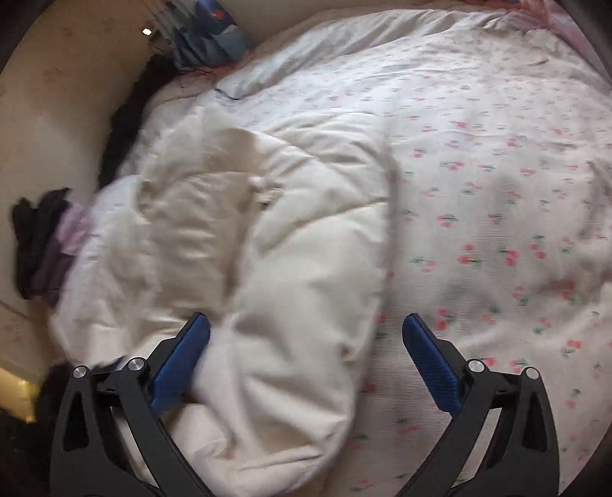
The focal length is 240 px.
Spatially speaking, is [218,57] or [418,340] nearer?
[418,340]

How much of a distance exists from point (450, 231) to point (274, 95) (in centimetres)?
47.1

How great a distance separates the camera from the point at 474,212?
0.443 feet

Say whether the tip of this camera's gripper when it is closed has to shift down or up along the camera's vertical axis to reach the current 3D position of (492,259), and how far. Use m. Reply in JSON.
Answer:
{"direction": "up", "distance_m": 0.031}

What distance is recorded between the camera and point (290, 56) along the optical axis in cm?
44.9

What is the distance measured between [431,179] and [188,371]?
0.674 feet

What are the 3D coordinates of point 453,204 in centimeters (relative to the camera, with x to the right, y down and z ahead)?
(10.9, -3.4, 14.7)

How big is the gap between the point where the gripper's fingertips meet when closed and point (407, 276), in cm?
7.1

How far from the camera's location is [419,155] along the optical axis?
0.183 m

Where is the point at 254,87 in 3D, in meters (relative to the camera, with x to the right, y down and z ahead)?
(-0.133, -0.427, 0.500)

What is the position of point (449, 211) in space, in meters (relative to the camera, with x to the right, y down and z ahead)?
(0.105, -0.028, 0.147)

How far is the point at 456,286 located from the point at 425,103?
0.730 feet

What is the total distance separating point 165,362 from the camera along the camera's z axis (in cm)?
6.5

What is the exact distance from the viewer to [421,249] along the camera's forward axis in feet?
0.490

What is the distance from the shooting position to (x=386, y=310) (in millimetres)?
142

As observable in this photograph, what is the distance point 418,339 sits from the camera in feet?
0.283

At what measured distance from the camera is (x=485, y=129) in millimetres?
160

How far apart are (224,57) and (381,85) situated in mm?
798

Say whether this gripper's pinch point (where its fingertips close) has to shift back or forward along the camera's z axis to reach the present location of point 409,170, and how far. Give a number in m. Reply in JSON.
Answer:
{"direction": "forward", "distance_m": 0.054}

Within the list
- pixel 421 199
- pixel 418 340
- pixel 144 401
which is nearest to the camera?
pixel 144 401

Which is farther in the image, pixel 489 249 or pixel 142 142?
pixel 142 142

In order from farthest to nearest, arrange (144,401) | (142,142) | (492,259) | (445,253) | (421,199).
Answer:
(142,142) > (421,199) > (445,253) > (492,259) > (144,401)

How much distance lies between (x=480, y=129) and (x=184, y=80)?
3.254 feet

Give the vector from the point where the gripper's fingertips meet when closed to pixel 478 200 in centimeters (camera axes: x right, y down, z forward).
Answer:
(12.6, -7.3, 0.7)

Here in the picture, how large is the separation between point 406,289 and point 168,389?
0.464 ft

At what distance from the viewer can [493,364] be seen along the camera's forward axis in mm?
86

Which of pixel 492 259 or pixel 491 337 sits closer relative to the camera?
pixel 491 337
